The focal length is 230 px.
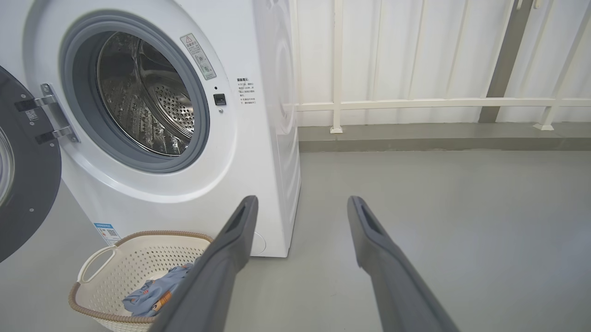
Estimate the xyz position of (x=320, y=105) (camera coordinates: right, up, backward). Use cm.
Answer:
(14.2, 31.5, -121.8)

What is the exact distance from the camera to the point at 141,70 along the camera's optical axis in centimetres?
66.6

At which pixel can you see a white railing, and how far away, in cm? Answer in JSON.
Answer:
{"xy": [438, 104], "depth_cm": 115.4}

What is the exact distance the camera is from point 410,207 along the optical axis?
2.608ft

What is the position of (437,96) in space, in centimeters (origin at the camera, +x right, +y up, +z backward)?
(74.3, 35.5, -116.8)

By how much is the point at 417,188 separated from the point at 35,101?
1.134 meters

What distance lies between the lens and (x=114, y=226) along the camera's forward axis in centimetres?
64.4

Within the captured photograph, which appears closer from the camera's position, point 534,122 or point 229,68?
point 229,68

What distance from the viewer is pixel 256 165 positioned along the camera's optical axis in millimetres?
483

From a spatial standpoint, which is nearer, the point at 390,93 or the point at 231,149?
the point at 231,149

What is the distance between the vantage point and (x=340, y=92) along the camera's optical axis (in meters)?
1.179

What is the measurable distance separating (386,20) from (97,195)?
1282 millimetres

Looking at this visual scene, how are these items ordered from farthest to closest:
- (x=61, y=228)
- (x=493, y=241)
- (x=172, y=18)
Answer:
(x=61, y=228), (x=493, y=241), (x=172, y=18)

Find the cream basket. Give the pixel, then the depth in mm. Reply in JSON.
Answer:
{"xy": [120, 263], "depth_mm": 567}

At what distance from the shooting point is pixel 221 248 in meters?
0.073

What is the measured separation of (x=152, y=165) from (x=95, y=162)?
0.149 metres

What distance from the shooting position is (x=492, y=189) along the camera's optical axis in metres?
0.837

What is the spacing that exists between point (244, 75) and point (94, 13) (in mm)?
287

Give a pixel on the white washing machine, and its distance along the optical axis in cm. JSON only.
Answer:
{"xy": [258, 151], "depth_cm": 46.6}

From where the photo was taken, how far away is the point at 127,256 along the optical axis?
583 mm
